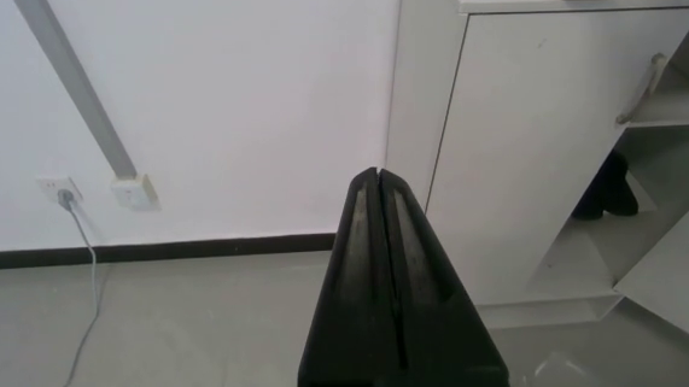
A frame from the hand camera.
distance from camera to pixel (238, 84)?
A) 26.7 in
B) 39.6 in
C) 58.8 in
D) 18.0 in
A
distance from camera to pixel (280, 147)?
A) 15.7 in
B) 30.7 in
B
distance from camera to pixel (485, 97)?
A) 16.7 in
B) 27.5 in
A
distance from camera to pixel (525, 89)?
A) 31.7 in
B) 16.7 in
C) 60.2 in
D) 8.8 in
B
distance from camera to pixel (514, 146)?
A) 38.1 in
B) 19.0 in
B
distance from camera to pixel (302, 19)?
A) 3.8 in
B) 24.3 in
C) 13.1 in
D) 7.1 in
B
